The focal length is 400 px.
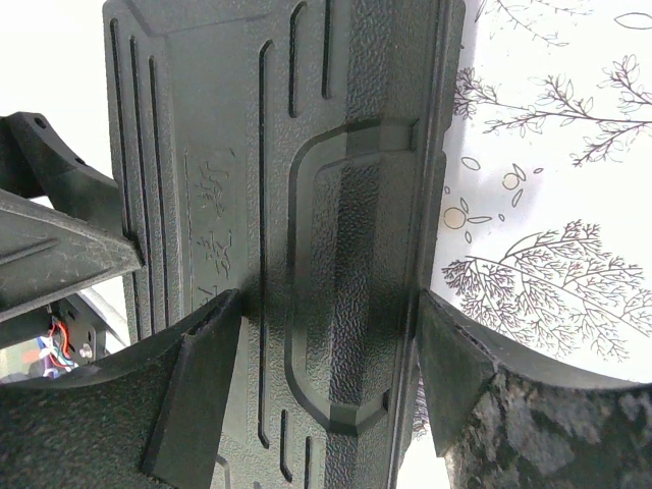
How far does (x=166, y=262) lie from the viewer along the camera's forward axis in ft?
0.569

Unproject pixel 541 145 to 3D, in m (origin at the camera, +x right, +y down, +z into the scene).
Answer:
(0.075, -0.037, 0.141)

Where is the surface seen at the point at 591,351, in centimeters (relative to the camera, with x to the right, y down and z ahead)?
(9.6, 3.8, 14.4)

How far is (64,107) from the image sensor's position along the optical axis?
0.330 meters

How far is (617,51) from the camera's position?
0.124 m

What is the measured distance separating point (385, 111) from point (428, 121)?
2.1cm

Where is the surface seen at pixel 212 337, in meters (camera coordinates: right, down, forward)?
(-0.032, 0.024, 0.109)

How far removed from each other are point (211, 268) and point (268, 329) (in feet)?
0.116

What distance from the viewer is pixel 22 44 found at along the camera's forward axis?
35.0cm

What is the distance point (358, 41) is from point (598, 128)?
0.087 meters

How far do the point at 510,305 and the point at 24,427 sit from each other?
0.154 m

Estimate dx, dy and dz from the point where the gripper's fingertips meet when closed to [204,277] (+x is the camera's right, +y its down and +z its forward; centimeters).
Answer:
(-5.0, -0.7, 1.1)

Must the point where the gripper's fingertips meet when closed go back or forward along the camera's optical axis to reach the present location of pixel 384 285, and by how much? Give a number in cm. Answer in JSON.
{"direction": "back", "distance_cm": 2.8}

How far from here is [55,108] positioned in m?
0.340

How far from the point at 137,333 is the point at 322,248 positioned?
133 mm

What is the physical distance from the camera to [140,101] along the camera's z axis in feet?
0.526

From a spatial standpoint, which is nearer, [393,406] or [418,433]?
[393,406]

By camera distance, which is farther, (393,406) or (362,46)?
(393,406)

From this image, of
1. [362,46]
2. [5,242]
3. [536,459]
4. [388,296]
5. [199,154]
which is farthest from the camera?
[5,242]

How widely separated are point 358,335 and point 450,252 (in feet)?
0.222

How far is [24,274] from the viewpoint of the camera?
175mm

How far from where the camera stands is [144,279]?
0.186m

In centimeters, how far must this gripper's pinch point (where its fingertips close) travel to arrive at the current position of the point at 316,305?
2.5

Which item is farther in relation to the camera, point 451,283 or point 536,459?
point 451,283

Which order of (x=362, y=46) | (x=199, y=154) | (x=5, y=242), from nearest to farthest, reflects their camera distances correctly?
(x=362, y=46) < (x=199, y=154) < (x=5, y=242)

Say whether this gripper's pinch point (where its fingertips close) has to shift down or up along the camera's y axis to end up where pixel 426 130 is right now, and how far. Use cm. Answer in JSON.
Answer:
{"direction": "up", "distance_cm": 5.4}

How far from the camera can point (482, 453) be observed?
0.081 metres
